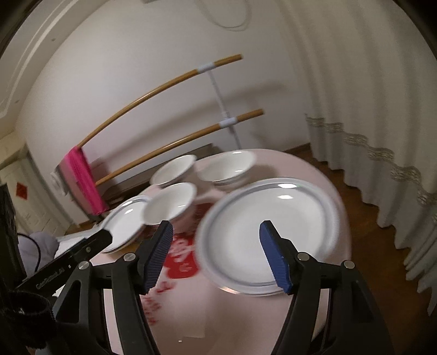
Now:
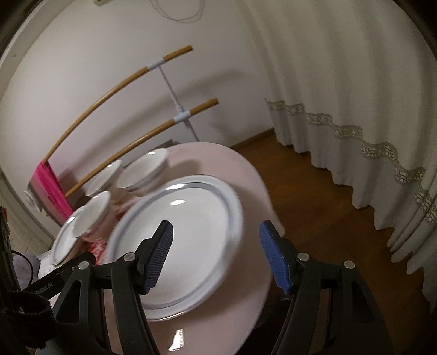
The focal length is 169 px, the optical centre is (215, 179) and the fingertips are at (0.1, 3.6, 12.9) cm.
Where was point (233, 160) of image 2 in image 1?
[306, 168]
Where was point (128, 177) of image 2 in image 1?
[211, 172]
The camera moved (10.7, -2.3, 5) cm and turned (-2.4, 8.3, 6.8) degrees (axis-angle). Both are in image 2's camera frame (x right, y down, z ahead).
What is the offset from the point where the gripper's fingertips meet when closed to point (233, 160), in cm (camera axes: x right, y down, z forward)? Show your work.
In image 1: (306, 168)
Lens distortion: too large to triangulate
Depth ≈ 29.2 cm
Right of the camera ≈ 3.3 cm
Down from the camera ≈ -3.3 cm
Offset = (right, down, depth) - fingertips = (3.3, -3.3, 29.2) - (0.1, 3.6, 12.9) = (3.2, -6.9, 16.3) cm
If I closed now, would that point be between the fingertips? no
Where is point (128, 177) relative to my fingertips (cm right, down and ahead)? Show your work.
In image 1: (211, 172)
Lens distortion: too large to triangulate
Depth ≈ 31.1 cm
Right of the camera ≈ -17.6 cm
Down from the camera ≈ -0.4 cm
Offset = (right, down, depth) - fingertips = (-17.6, -0.4, 31.1) - (0.1, 3.6, 12.9) = (-17.7, -4.0, 18.2) cm
If I closed now, would that point be between the fingertips? no
